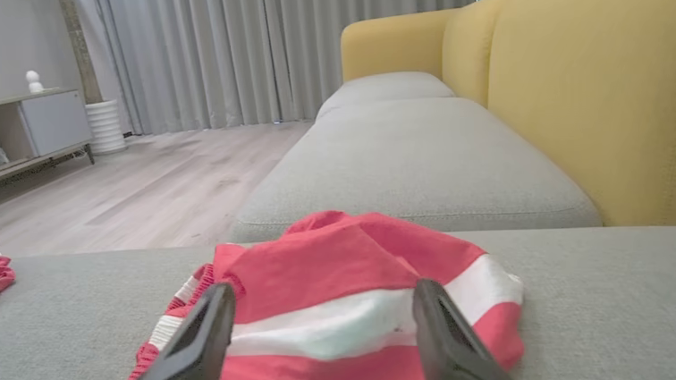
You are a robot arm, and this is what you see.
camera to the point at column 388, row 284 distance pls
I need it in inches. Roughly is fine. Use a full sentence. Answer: Seen from the camera, the point at column 388, row 284 lies at a depth of 9 in.
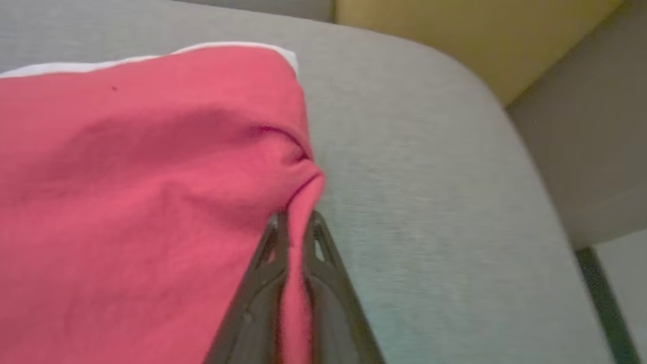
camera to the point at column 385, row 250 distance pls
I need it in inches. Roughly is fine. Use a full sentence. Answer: Seen from the camera, the point at column 385, row 250 lies at a depth of 7 in.
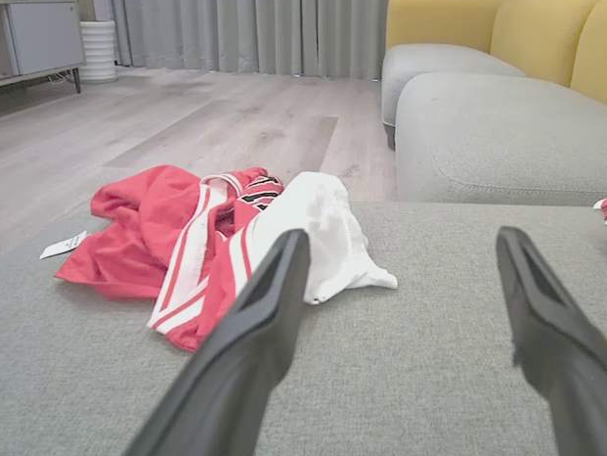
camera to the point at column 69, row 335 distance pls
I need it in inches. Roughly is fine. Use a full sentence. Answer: Seen from the camera, the point at column 69, row 335 lies at a depth of 13 in.
